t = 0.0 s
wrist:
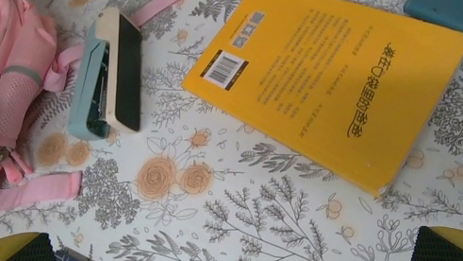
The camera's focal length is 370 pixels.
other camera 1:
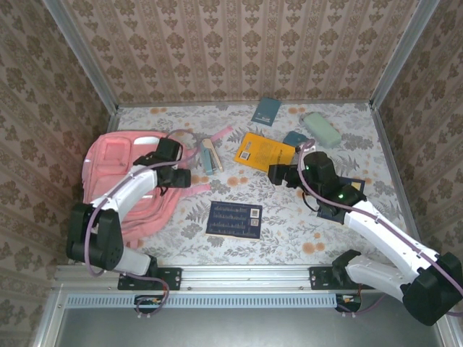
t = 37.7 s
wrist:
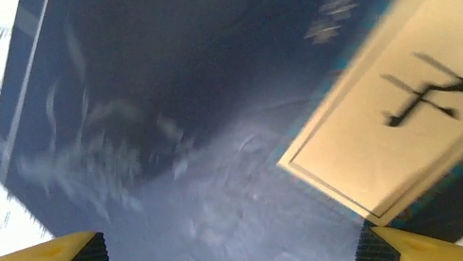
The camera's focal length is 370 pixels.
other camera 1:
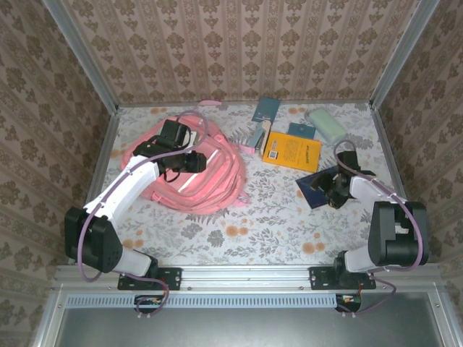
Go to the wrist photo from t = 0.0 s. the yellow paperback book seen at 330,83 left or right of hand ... right
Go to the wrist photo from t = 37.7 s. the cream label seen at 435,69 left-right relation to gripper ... right
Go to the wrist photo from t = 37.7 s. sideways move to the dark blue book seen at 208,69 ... left by 0.7 centimeters
